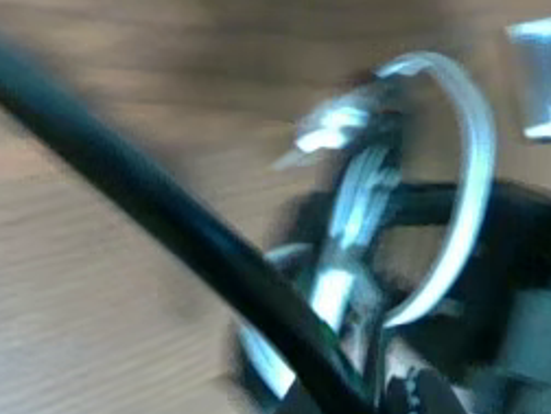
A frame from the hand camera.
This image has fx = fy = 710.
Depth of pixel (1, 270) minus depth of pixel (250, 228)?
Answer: -84mm
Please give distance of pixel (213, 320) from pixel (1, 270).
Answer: 106mm
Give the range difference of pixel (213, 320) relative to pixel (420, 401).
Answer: 269mm
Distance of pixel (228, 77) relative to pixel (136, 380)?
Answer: 144mm
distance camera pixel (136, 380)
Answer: 323mm
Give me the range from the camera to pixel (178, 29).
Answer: 327mm
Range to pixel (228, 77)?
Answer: 349mm
